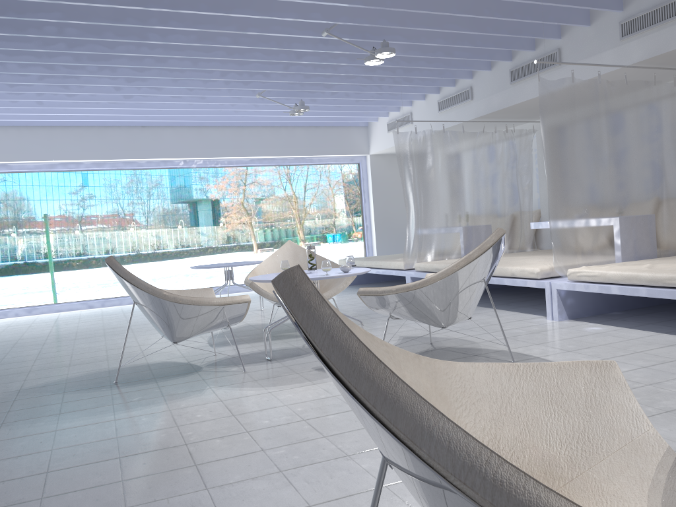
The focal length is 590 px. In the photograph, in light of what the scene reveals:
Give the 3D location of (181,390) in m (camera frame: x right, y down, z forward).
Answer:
(-0.85, 0.75, 3.20)

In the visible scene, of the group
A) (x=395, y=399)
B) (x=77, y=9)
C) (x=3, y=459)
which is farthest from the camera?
(x=77, y=9)

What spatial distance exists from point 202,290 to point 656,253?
372 cm

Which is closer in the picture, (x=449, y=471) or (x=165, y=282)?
(x=449, y=471)

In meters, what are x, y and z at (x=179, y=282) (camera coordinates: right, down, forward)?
(-2.71, 0.50, 10.03)

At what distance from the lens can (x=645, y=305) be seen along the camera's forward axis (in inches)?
189

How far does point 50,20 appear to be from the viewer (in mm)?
4170

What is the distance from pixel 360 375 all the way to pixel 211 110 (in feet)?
24.7

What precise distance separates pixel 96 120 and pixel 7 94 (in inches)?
54.0

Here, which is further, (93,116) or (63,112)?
(93,116)

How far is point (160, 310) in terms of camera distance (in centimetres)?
335

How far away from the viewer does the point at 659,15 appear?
456cm

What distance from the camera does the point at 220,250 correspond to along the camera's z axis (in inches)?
405

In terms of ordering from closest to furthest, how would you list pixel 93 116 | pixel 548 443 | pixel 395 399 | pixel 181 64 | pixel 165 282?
pixel 395 399, pixel 548 443, pixel 181 64, pixel 93 116, pixel 165 282

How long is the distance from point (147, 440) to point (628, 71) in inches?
191

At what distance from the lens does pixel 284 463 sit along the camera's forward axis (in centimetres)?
206

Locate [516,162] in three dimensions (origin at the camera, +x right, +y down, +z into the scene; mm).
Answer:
(2143, -1089, 7026)

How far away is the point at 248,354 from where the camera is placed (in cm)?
406

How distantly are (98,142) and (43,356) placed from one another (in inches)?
163

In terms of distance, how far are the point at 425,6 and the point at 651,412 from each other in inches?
135

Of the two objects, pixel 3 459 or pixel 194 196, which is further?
pixel 194 196

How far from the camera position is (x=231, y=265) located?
6087 mm

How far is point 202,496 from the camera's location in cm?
185
